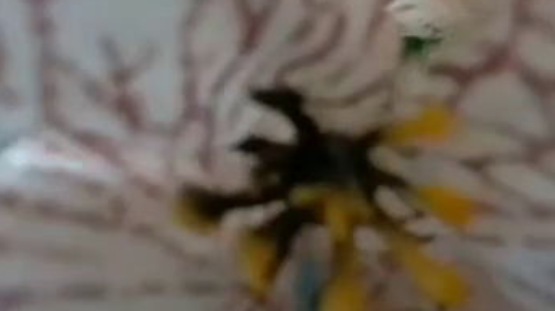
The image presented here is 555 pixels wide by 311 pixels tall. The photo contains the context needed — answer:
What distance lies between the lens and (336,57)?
0.070 metres

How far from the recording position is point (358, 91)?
7.3cm

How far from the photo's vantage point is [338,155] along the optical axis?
0.258 ft

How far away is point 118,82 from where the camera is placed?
0.063 m

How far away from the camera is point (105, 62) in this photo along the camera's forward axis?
6.2 cm

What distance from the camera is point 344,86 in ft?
0.238

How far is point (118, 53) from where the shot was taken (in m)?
0.061

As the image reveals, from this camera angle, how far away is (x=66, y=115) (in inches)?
2.51

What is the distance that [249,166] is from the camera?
7.5 centimetres
